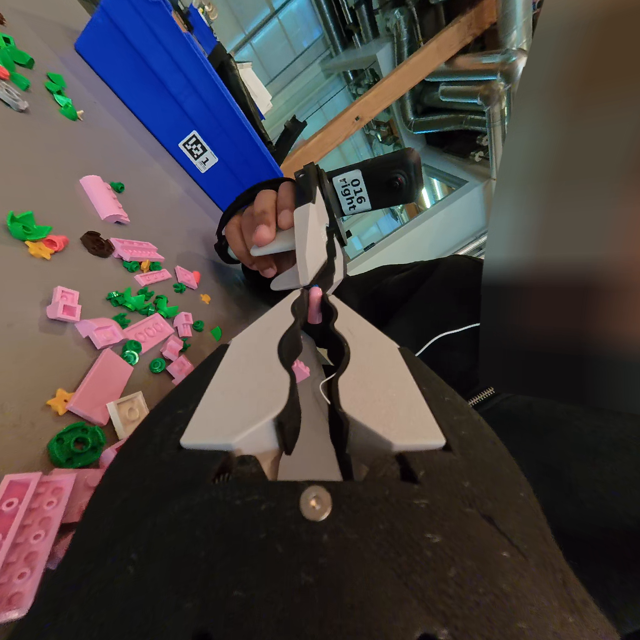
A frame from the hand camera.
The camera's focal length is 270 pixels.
sensor-to-pixel (17, 362) distance (mm): 99
sensor-to-pixel (8, 612) distance (mm): 64
sensor-to-pixel (481, 149) distance (mm): 3039
sensor-to-pixel (411, 196) distance (mm): 248
sensor-to-pixel (477, 187) distance (mm): 2938
